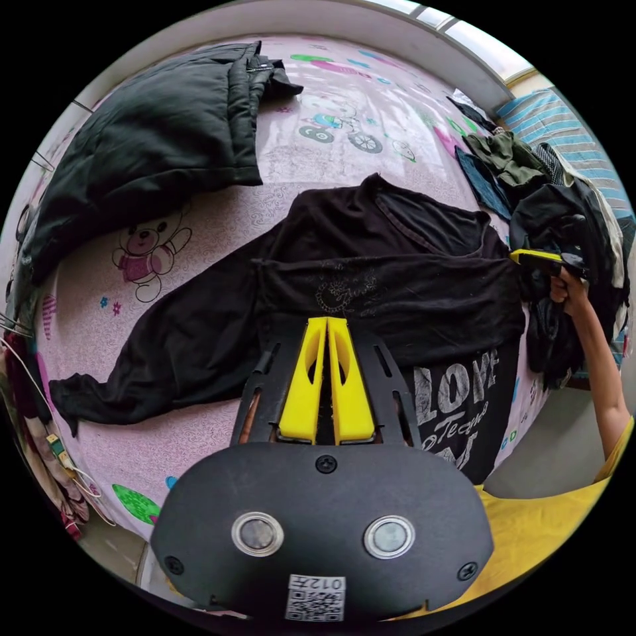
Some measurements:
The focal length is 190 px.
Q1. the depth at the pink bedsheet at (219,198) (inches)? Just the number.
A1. 7.0

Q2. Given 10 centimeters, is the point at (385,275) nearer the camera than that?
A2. no

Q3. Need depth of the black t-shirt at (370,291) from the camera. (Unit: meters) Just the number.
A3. 0.216

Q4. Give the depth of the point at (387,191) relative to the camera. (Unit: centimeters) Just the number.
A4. 22.7

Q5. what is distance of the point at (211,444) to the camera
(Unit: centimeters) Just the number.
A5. 18.2

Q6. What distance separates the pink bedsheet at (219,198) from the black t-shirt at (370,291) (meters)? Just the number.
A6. 0.221

